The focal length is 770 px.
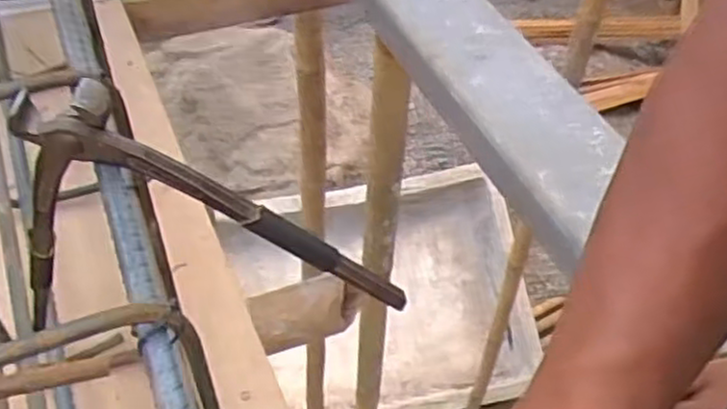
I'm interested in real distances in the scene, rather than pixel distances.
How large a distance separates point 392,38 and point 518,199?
0.211 metres

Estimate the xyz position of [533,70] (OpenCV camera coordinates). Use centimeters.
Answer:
(13.4, -10.5, 60.7)

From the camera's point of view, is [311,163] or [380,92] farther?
[311,163]

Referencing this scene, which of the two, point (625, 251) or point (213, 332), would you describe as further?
point (213, 332)

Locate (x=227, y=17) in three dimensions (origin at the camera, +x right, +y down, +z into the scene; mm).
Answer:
(-171, -235, 966)

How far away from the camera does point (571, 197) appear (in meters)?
0.517

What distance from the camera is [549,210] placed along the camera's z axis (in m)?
0.511

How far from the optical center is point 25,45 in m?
0.809

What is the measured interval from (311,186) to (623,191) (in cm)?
210.2

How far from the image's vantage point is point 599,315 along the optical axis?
0.888 ft

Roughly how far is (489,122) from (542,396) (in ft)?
1.057

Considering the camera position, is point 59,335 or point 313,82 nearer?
point 59,335

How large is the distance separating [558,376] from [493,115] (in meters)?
0.330

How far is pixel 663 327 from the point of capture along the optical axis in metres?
0.263

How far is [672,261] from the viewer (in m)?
0.266

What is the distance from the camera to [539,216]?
0.509m

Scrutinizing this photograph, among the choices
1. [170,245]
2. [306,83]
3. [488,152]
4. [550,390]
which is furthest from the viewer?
[306,83]

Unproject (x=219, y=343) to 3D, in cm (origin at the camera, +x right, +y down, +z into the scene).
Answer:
(-10.7, 10.3, 57.5)

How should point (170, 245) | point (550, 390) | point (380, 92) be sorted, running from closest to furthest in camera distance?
point (550, 390) → point (170, 245) → point (380, 92)

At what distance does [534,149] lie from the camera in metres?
0.548

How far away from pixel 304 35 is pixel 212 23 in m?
0.822

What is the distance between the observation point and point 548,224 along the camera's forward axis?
1.648ft

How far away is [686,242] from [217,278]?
1.377 feet
